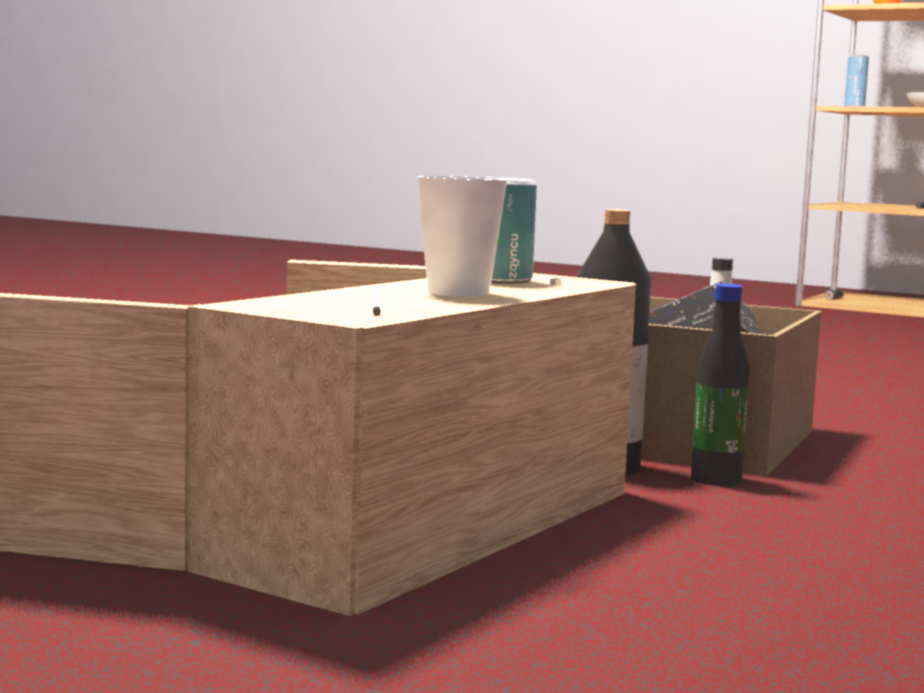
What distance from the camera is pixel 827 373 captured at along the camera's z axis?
2370 millimetres

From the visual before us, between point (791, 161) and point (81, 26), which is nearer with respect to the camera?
point (791, 161)

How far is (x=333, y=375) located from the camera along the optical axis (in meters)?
1.069

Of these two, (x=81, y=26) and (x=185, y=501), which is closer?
(x=185, y=501)

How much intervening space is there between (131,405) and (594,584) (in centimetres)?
43.6

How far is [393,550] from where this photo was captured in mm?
1124

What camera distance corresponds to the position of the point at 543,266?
426.5 centimetres

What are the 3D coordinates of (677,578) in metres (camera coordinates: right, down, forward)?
(0.195, 0.211, 1.210)

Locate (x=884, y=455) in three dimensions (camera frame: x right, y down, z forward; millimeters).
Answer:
(549, 142, 1739)

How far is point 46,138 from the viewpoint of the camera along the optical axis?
5.549m

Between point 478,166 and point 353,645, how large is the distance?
3.580 meters

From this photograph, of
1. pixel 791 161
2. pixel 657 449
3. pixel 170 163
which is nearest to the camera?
pixel 657 449

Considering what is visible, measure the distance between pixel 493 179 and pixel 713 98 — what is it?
2880 millimetres

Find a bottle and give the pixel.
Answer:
[722,397]

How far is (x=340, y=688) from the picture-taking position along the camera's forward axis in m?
0.943

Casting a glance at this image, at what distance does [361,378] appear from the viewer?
1.062 m

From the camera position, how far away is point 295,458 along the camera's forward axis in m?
1.100

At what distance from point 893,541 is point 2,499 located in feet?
2.841
